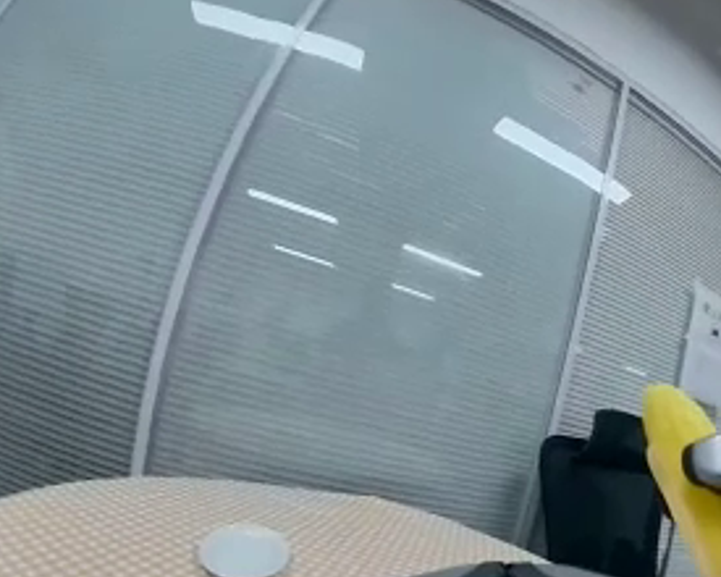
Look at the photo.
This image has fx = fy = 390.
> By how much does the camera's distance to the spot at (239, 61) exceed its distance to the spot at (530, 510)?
My estimate is 6.4 in.
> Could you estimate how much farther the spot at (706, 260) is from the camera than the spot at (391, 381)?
Just about 7.1 in.
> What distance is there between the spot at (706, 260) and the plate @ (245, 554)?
About 69.7 in apart.
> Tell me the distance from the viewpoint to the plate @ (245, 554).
19.1 in, roughly.
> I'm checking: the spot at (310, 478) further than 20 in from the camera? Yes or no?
Yes
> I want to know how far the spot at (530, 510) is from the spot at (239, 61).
Somewhere around 61.5 in.
